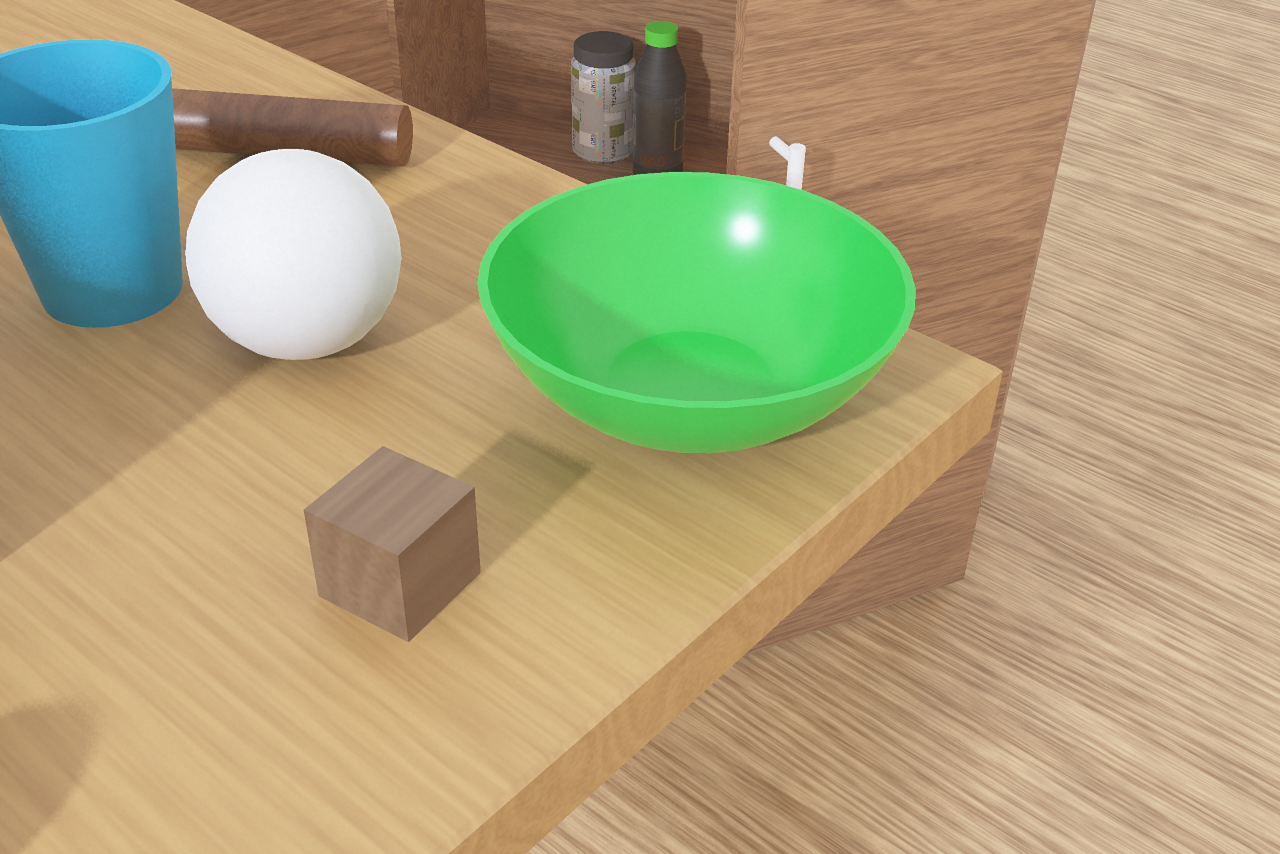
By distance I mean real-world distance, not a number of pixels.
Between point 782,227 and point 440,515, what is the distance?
18.1 centimetres

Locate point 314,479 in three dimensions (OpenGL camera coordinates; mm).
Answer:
(-98, -16, -425)

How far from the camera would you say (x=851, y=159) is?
1.023 metres

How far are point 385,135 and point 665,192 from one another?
137 mm

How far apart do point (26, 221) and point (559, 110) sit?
1.061 meters

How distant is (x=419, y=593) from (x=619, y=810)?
0.858m

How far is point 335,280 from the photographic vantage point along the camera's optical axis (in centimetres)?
43.5

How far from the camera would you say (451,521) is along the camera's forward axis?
372mm

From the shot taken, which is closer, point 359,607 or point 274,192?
point 359,607

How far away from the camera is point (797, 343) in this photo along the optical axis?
473 millimetres

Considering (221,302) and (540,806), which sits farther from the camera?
(221,302)

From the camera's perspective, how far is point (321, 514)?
0.366 metres

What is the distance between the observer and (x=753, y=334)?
0.482 metres

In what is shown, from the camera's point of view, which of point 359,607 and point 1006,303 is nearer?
point 359,607

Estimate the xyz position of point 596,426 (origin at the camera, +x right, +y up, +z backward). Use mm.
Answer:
(-13, 0, -415)

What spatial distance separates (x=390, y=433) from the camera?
444 millimetres

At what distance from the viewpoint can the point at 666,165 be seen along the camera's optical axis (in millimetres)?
1368
